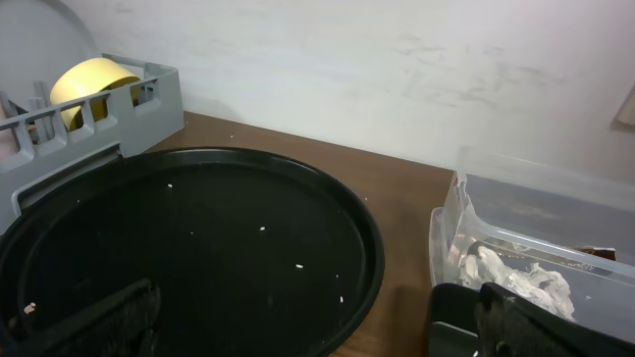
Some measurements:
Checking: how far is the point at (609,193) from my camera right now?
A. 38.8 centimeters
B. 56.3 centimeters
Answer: A. 38.8 centimeters
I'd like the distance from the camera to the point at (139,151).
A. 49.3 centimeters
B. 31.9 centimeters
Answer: A. 49.3 centimeters
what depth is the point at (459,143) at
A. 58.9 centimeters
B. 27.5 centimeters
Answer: A. 58.9 centimeters
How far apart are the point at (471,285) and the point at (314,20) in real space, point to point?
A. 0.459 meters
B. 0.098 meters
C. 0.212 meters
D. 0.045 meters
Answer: A. 0.459 meters
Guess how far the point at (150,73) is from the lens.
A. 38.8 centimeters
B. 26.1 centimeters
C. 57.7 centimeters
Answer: C. 57.7 centimeters
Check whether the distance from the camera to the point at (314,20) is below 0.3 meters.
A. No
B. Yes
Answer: A. No
